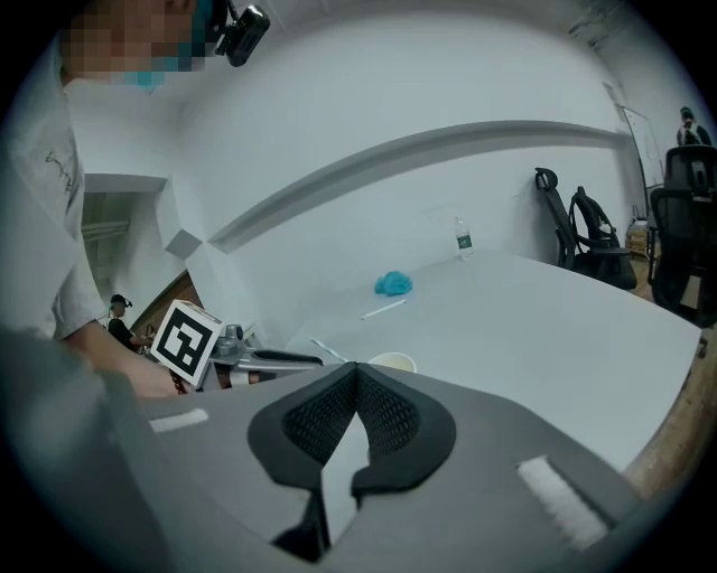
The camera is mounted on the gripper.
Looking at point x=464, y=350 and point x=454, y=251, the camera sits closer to point x=464, y=350.
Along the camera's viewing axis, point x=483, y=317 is 35.0 cm out.
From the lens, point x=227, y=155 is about 84.3 cm away.
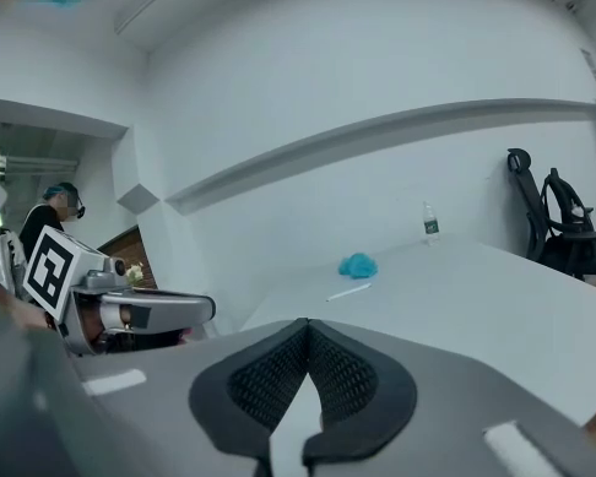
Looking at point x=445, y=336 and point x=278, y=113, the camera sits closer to point x=445, y=336.
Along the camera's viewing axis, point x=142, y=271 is 163.9 cm out.
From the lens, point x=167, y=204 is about 128.8 cm away.
